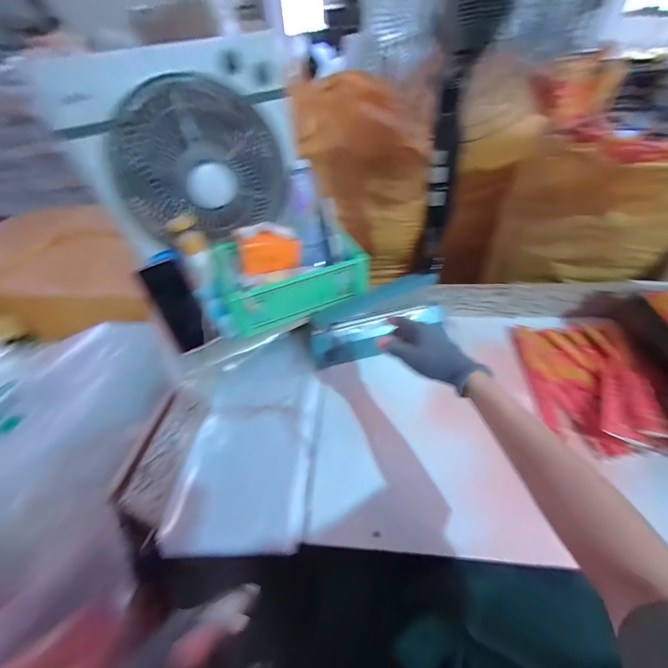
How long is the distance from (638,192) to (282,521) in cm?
84.1

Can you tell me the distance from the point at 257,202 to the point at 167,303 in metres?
0.300

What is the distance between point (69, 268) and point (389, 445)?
1.745 m

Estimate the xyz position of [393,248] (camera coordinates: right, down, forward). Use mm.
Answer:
(202, -291, 1035)

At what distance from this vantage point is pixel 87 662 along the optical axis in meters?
0.333

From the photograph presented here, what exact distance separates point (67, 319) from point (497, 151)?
6.189 ft

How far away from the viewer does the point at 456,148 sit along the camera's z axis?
2.079ft

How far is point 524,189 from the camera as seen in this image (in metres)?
0.693

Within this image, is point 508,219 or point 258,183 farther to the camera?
point 508,219

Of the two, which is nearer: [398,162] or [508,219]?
[508,219]

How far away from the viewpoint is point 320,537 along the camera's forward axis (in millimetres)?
452

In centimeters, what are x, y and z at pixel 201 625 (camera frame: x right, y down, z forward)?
(-8.6, 18.8, 19.6)

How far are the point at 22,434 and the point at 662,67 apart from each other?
116.04 inches

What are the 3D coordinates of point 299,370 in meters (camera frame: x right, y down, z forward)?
(-0.072, 0.075, 0.631)

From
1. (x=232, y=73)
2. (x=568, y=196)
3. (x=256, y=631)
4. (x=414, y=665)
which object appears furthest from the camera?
(x=256, y=631)

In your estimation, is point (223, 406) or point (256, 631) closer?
point (223, 406)

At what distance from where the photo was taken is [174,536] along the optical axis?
0.463 metres

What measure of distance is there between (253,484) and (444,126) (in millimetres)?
764

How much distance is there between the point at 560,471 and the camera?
262mm

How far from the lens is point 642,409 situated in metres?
0.497

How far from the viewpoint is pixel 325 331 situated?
62.6 centimetres

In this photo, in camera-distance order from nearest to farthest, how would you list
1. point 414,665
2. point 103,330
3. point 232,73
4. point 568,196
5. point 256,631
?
1. point 414,665
2. point 232,73
3. point 568,196
4. point 256,631
5. point 103,330

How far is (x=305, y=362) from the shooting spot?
0.633m
